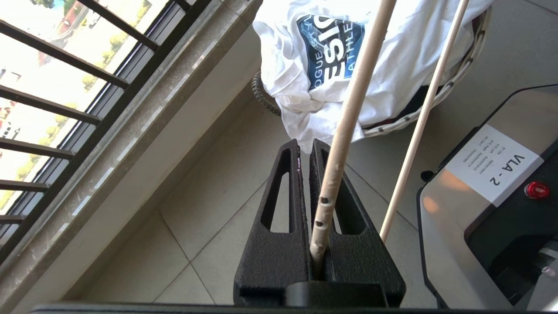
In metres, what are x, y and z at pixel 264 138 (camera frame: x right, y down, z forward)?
(-0.051, -0.073, 0.959)

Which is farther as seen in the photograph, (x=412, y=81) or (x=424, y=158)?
(x=424, y=158)

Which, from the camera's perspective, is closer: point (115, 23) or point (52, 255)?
point (115, 23)

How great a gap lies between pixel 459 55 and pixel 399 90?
99mm

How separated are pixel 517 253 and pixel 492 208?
82 mm

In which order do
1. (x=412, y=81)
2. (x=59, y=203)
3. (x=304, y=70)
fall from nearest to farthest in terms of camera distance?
1. (x=412, y=81)
2. (x=304, y=70)
3. (x=59, y=203)

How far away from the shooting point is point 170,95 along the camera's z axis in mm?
777

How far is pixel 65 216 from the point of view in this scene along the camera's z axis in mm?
862

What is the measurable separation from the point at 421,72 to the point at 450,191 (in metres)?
0.214

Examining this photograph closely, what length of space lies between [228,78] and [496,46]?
2.390 feet

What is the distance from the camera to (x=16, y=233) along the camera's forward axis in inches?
33.83

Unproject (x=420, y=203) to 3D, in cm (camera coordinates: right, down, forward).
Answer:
(25.6, 8.0, 51.6)

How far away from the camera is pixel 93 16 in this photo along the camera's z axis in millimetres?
635

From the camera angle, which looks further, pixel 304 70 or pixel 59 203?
pixel 59 203

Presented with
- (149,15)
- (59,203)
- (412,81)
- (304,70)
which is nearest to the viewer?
(412,81)

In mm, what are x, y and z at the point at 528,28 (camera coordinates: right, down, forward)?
(625, -330, 712)

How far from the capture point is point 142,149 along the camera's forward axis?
2.713 feet

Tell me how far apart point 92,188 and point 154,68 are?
402 mm

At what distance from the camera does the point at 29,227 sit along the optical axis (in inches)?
34.35

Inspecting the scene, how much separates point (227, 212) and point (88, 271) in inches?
24.89

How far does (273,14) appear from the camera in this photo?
578 mm

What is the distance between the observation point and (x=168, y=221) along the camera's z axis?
3.454 ft

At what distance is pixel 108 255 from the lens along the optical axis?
1112 mm
